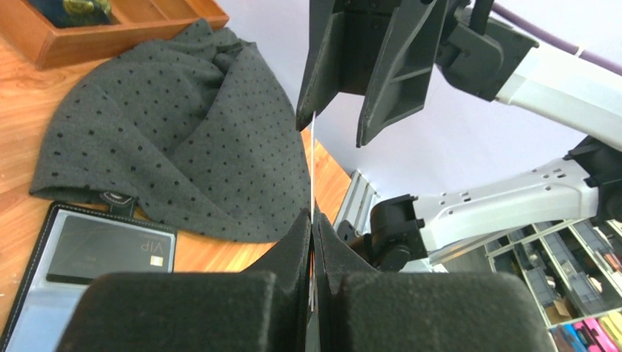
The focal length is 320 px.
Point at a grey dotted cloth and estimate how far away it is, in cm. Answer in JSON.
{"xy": [172, 133], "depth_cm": 36.7}
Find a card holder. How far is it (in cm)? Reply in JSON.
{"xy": [94, 243], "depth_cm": 25.4}
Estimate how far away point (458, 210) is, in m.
0.39
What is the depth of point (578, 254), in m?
4.05
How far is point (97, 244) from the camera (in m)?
0.26
